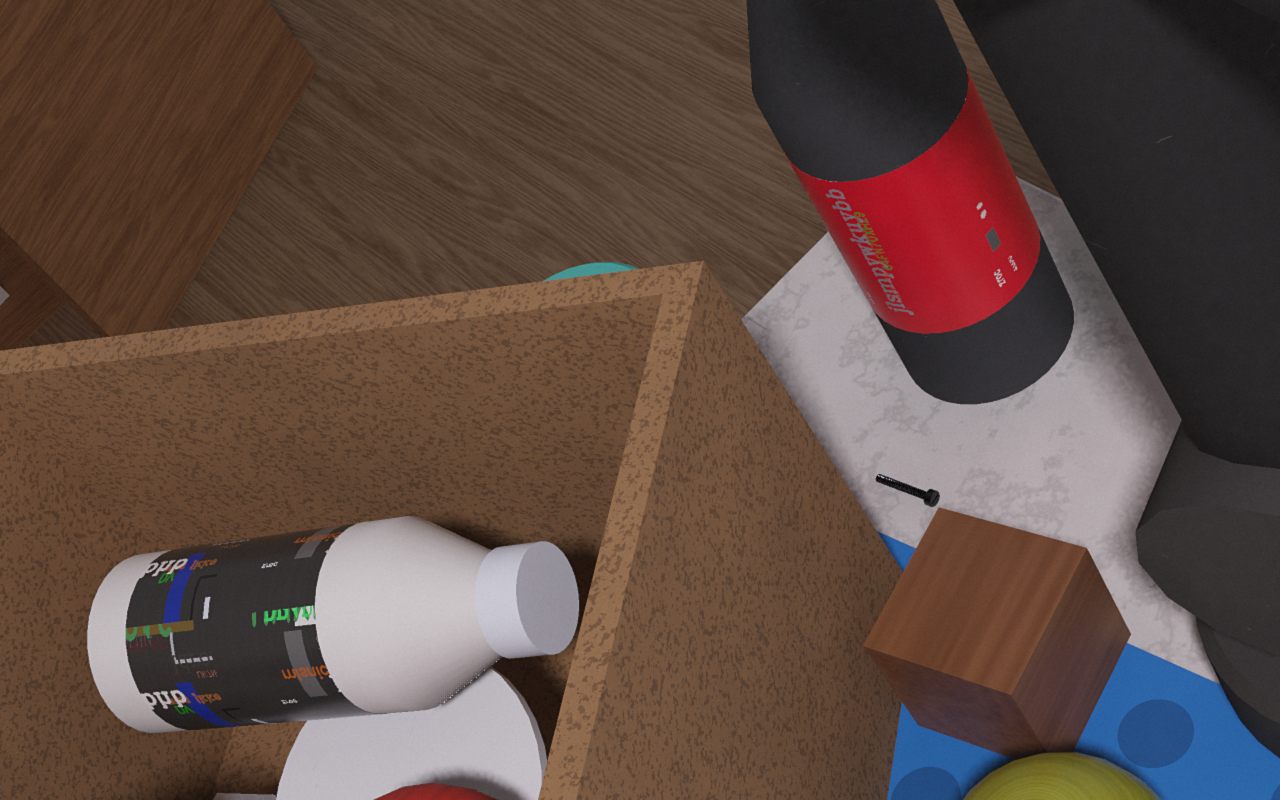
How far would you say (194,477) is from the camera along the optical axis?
2.227 feet

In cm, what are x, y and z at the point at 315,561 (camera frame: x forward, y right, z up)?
(57.5, -8.8, -4.4)

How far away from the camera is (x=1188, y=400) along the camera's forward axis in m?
0.483

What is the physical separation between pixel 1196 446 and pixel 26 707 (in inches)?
14.66

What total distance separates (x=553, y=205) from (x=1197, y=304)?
1.581 m

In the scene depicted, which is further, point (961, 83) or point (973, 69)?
point (973, 69)

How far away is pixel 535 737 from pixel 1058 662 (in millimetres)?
147

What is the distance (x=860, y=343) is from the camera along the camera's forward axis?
0.743 meters

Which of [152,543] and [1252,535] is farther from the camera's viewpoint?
[152,543]

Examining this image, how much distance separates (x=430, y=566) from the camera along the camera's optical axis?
0.564m

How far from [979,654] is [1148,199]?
19.7 centimetres

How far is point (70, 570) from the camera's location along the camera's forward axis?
0.688m

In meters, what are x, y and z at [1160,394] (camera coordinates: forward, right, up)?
(0.676, 0.166, 0.002)

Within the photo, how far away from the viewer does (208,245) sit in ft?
7.183

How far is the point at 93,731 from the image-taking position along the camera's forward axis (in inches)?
27.21

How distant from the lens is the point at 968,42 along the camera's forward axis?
189.4 centimetres

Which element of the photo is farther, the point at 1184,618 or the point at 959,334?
the point at 959,334
